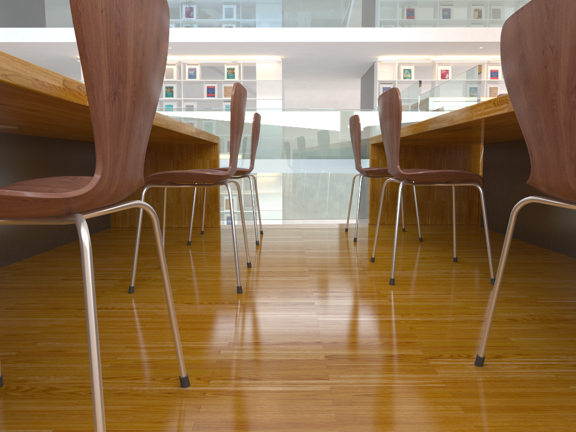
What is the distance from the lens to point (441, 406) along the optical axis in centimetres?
88

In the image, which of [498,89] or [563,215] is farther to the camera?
[498,89]

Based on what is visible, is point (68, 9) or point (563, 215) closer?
point (563, 215)

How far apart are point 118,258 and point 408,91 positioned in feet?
13.7

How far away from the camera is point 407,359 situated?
42.9 inches

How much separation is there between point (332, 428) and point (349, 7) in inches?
317

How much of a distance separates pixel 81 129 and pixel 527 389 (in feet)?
5.54

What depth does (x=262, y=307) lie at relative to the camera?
4.86 ft

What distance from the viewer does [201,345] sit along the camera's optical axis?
3.86ft

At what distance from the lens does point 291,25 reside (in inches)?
313

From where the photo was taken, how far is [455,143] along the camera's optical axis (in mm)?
3232

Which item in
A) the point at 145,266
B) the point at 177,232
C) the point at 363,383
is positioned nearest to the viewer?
the point at 363,383

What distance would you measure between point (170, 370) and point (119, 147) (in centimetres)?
55

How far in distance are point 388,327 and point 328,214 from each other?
224cm

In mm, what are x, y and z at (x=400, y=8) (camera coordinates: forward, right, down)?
(7921, 1791, -3300)

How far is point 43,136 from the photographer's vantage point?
2395 mm

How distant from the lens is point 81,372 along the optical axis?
1026 mm

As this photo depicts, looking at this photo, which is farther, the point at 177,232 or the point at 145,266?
the point at 177,232

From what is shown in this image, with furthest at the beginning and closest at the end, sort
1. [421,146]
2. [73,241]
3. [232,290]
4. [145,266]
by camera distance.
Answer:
[421,146] → [73,241] → [145,266] → [232,290]

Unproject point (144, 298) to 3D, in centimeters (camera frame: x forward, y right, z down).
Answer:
(158, -46, 26)

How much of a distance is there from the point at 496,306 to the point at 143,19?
1282 millimetres

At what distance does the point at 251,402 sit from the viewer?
895 millimetres

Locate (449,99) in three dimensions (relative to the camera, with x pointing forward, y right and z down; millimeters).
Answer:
(4118, 1335, -959)
